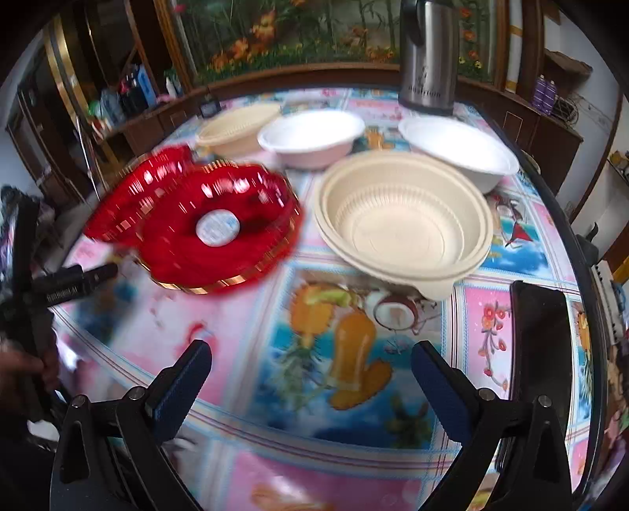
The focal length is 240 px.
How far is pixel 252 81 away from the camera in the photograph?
1008 millimetres

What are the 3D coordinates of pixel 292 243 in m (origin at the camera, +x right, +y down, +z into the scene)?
(-0.017, -0.026, 0.222)

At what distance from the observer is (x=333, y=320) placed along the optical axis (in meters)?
0.176

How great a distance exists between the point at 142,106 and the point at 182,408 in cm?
196.7

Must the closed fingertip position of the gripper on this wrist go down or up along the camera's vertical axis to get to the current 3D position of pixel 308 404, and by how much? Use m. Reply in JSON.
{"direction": "down", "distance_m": 0.052}

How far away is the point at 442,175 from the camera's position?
192mm

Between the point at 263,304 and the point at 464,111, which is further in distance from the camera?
the point at 464,111

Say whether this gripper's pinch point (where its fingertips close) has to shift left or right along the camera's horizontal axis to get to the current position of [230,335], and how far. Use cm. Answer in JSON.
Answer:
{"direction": "left", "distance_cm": 6.4}

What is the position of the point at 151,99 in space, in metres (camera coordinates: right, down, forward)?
(-1.106, -1.191, 1.072)

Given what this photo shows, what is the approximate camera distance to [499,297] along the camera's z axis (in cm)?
16.1

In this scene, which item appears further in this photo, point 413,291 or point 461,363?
point 413,291

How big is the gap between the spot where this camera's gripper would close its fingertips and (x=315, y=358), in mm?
40

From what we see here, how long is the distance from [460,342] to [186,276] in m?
0.230

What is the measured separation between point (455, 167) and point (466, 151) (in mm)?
119

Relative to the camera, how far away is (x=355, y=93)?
0.467 meters

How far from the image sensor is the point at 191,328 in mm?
185

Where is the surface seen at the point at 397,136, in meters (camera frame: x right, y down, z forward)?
(0.137, -0.213, 0.321)

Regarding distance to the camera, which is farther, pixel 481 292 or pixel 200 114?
pixel 200 114

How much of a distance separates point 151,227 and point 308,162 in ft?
0.614

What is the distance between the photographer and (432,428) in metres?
0.121

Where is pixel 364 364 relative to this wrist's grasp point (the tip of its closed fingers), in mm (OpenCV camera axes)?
(36, 28, 25)

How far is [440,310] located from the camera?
0.167 meters

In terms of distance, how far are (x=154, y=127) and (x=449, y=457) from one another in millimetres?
1855

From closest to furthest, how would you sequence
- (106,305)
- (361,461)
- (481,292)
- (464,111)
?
(361,461), (481,292), (106,305), (464,111)

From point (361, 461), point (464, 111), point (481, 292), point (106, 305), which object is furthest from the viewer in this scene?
point (464, 111)

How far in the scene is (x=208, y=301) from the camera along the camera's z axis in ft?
0.648

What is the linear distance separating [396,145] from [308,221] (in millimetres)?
200
